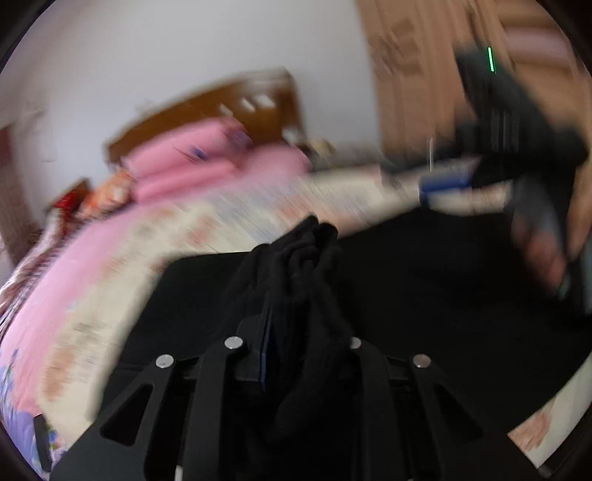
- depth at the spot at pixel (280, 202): 43.9 centimetres
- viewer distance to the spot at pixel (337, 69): 129.2 centimetres
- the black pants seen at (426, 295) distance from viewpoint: 18.6 centimetres
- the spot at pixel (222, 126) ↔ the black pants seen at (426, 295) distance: 109.3 centimetres
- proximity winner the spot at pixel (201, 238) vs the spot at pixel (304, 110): the spot at pixel (201, 238)
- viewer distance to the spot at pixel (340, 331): 8.9 centimetres
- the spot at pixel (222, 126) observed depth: 95.9 centimetres
